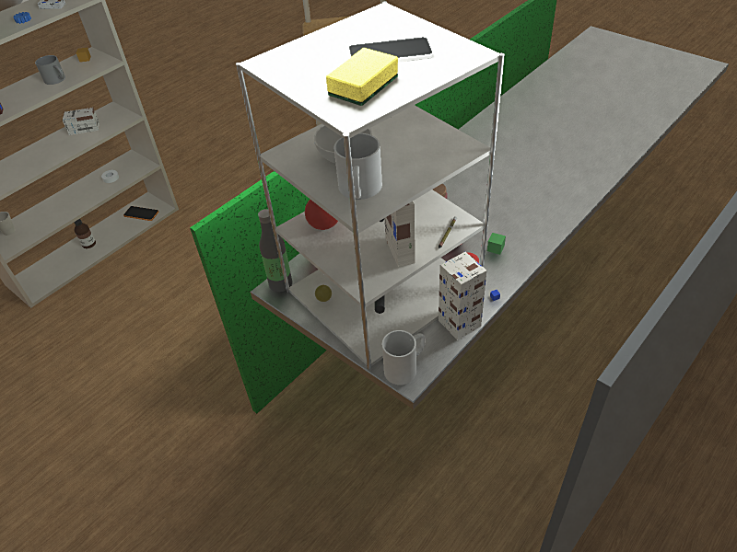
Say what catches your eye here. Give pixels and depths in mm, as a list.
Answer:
- box (462, 294): 1369 mm
- block (496, 243): 1639 mm
- mug (403, 364): 1351 mm

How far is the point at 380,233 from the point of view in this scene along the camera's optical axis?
1431 millimetres

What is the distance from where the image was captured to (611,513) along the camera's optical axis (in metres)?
1.90

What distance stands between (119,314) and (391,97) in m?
1.87

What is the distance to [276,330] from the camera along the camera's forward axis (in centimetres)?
207.9

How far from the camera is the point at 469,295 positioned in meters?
1.39

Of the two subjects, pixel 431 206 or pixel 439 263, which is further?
pixel 439 263

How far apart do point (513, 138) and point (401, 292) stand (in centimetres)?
73.6

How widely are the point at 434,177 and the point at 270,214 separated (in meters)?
0.40

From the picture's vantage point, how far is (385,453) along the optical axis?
208.1 centimetres

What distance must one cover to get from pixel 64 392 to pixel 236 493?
0.79 meters

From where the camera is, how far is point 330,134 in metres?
1.31

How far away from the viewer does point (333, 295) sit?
158.1 cm

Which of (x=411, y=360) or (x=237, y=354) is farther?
(x=237, y=354)

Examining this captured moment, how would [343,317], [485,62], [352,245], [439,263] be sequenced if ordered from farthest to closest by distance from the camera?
[439,263], [343,317], [352,245], [485,62]

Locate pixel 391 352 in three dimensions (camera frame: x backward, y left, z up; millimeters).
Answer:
(-1424, -52, -169)

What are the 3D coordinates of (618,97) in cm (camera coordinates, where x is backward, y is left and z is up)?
(-213.2, -82.2, 58.6)

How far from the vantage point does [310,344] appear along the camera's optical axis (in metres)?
2.27
